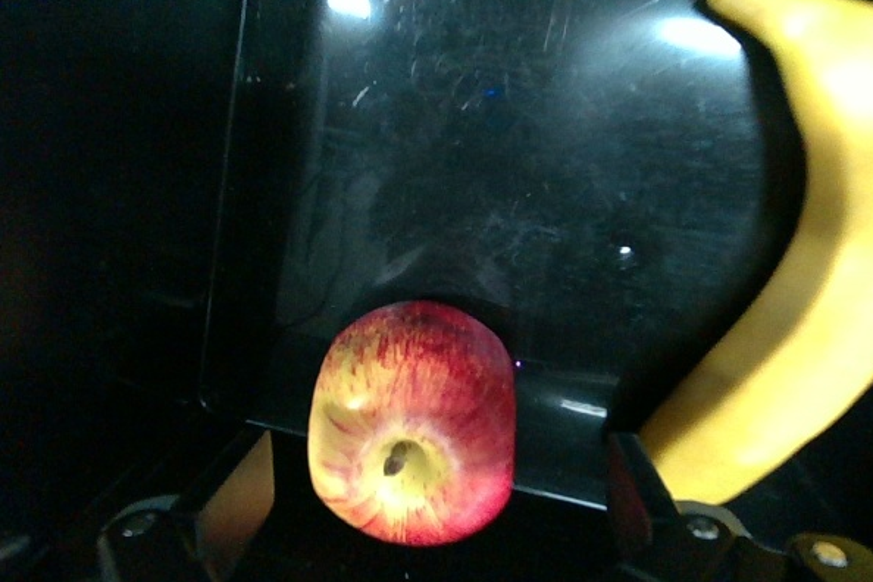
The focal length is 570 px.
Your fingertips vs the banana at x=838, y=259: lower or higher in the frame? lower
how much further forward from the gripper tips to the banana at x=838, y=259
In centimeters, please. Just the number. 1.3
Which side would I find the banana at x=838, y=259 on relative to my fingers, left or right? right
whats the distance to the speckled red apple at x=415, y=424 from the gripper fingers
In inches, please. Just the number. 0.6
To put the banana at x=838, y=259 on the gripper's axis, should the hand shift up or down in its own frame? up
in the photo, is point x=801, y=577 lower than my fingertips yes
